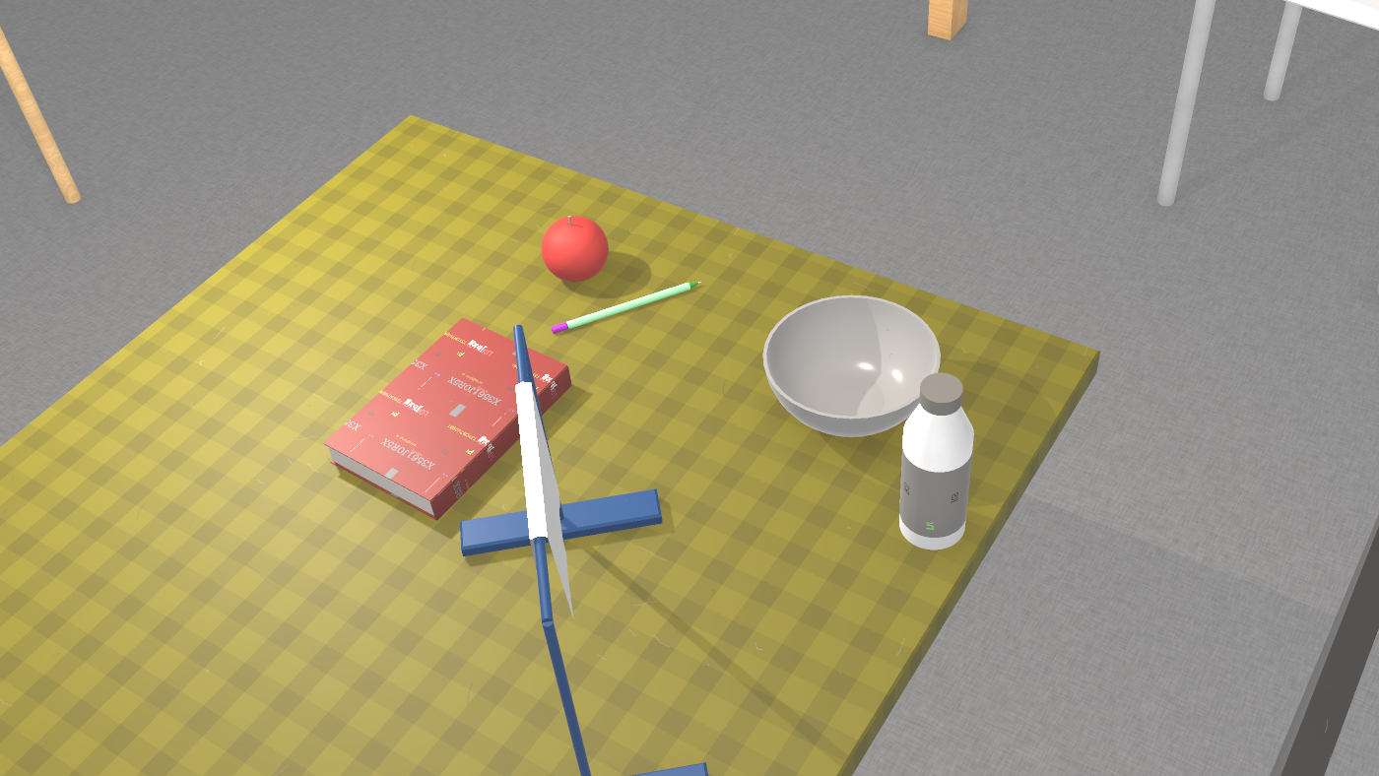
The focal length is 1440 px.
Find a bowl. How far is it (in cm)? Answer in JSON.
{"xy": [850, 363], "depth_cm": 124.9}
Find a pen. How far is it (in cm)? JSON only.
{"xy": [623, 307], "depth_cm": 132.4}
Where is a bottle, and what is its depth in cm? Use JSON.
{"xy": [936, 466], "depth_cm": 104.1}
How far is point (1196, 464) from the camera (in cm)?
203.6
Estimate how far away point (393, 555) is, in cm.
114.7
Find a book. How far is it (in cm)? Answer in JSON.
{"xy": [443, 419], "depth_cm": 121.5}
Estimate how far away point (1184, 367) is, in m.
2.169
